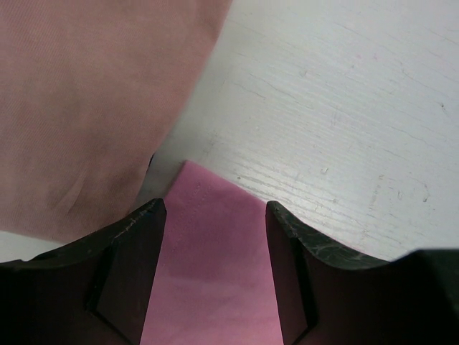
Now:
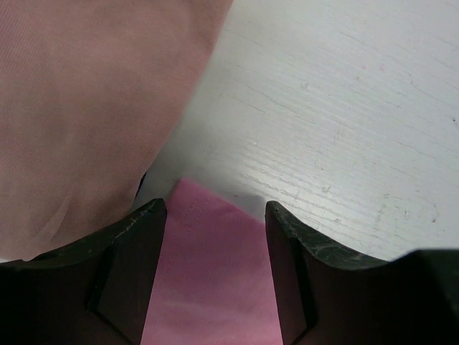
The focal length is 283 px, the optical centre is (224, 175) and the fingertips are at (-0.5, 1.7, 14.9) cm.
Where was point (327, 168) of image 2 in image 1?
[325, 151]
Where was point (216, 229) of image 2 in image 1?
[220, 209]
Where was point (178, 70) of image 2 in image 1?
[185, 55]
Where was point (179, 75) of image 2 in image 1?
[186, 60]
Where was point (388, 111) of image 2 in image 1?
[381, 98]
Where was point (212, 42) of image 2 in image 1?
[217, 30]
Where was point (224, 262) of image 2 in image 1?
[228, 241]
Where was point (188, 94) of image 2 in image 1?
[194, 78]
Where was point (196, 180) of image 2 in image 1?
[201, 162]
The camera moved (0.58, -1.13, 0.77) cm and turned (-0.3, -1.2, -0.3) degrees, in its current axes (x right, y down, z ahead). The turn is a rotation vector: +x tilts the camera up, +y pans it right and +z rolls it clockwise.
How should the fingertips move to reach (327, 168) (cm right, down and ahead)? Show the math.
Same point in image 1: (325, 151)
Lens distortion: small
Without the rotation = (325, 151) rotated by (0.3, 1.2, 0.3) degrees = (332, 150)
Parallax in y = 150 - 168 = -18 px
Pixels from centre = 150 - 175 = -25 px
Depth = (focal length * move down - pixels from centre * move ahead) / parallax = (283 * (-1.13) - (-25) * 0.77) / (-18) = (-319.79 - (-19.25)) / (-18) = -300.54 / (-18) = 16.7 cm
Right of the camera = (x - centre x) * depth / focal length = (327 - 224) * 16.7 / 283 = 6.1 cm
Down from the camera = (y - centre y) * depth / focal length = (168 - 175) * 16.7 / 283 = -0.4 cm
Offset = (right, down, depth) - fingertips = (6.1, -0.4, 16.7) - (-0.5, 1.7, 14.9) = (6.6, -2.1, 1.8) cm
Between the fingers? no
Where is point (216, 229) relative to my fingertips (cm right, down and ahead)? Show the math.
Same point in image 1: (220, 209)
Lens distortion: small
Without the rotation = (220, 209) rotated by (0.3, 1.2, 0.3) degrees = (226, 207)
Parallax in y = 207 - 229 = -22 px
Pixels from centre = 207 - 175 = 32 px
Depth = (focal length * move down - pixels from centre * move ahead) / parallax = (283 * (-1.13) - 32 * 0.77) / (-22) = (-319.79 - 24.64) / (-22) = -344.43 / (-22) = 15.7 cm
Right of the camera = (x - centre x) * depth / focal length = (216 - 224) * 15.7 / 283 = -0.4 cm
Down from the camera = (y - centre y) * depth / focal length = (229 - 175) * 15.7 / 283 = 3.0 cm
Offset = (right, down, depth) - fingertips = (-0.4, 3.0, 15.7) - (-0.5, 1.7, 14.9) = (0.1, 1.3, 0.8) cm
Between the fingers? maybe
